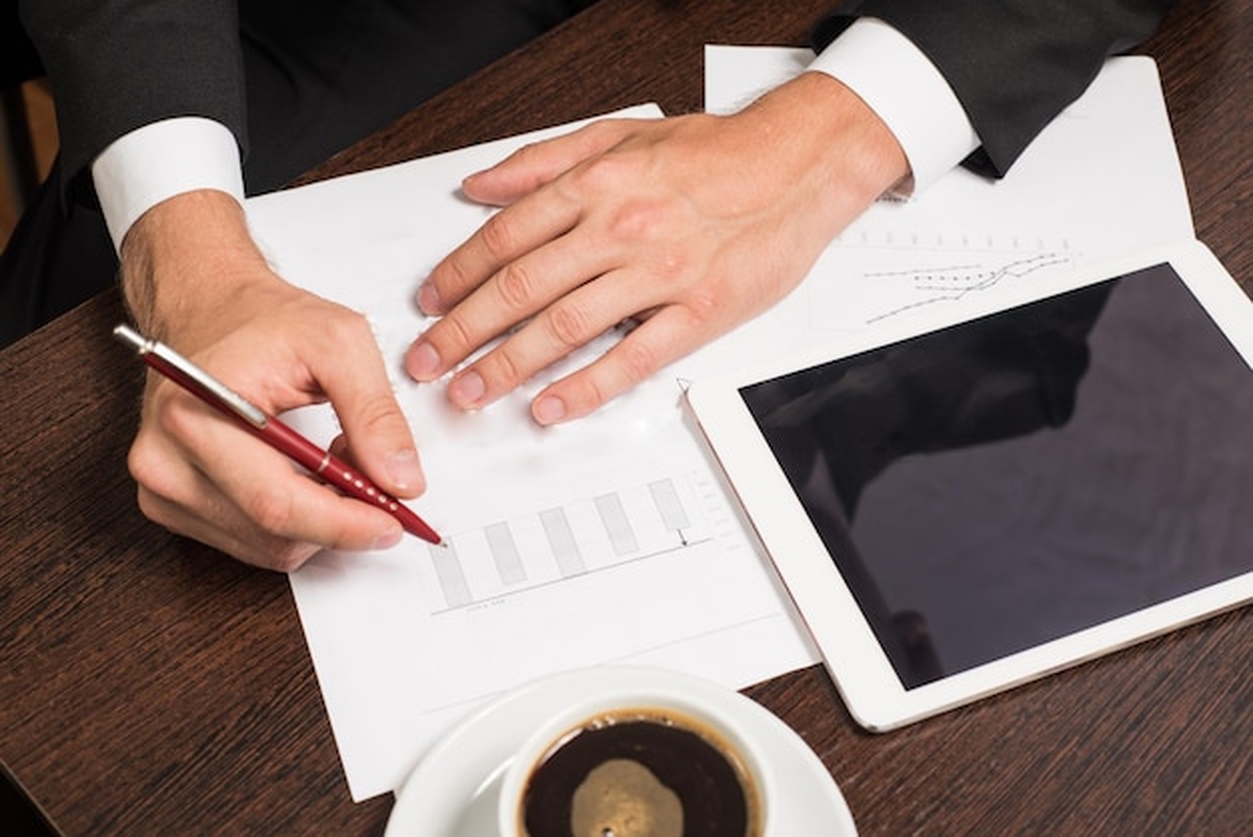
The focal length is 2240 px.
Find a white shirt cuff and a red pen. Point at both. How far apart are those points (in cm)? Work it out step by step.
White shirt cuff: at (903, 97), depth ≈ 91.3 cm
Red pen: at (271, 429), depth ≈ 74.6 cm
Gap in the image plane ≈ 26.7 cm
Depth gap = 91.3 - 74.6 = 16.7 cm
Straight-line distance = sqrt(gap in the image plane^2 + depth gap^2) = sqrt(26.7^2 + 16.7^2) = 31.5 cm
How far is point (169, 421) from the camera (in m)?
0.758
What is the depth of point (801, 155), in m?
0.897
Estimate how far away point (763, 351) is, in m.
0.852
